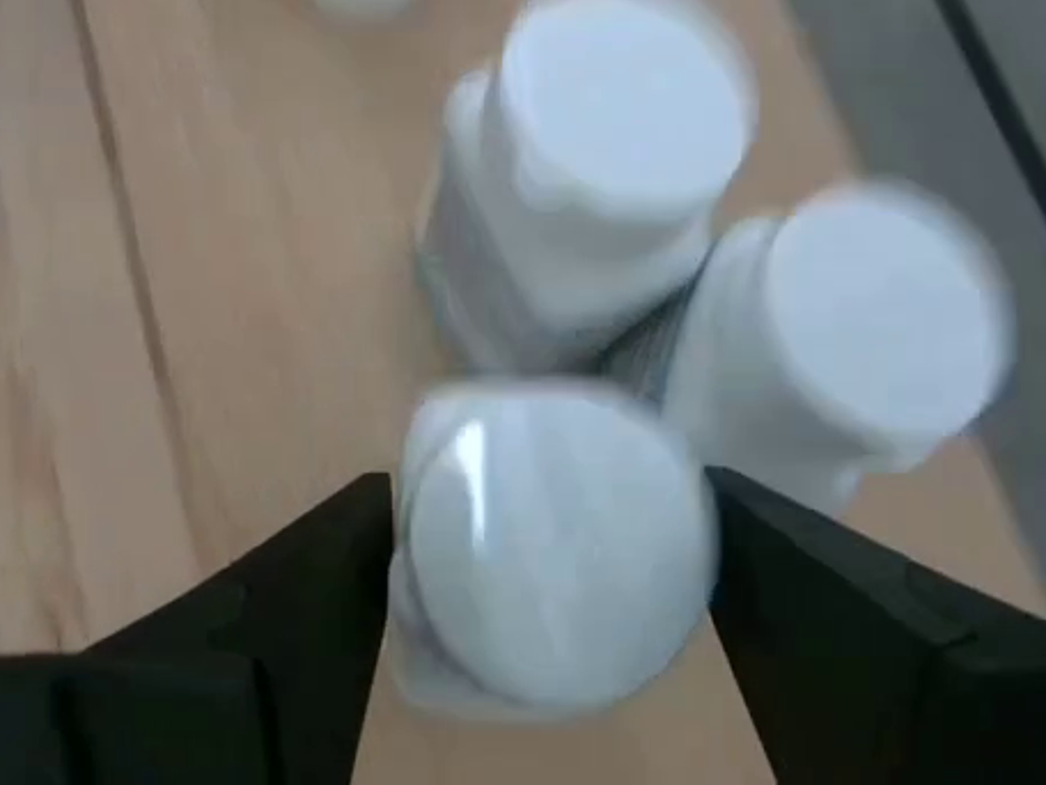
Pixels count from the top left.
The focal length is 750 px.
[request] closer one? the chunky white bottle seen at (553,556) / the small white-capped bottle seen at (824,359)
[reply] the chunky white bottle
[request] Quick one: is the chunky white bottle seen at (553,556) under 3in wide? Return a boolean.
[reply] true
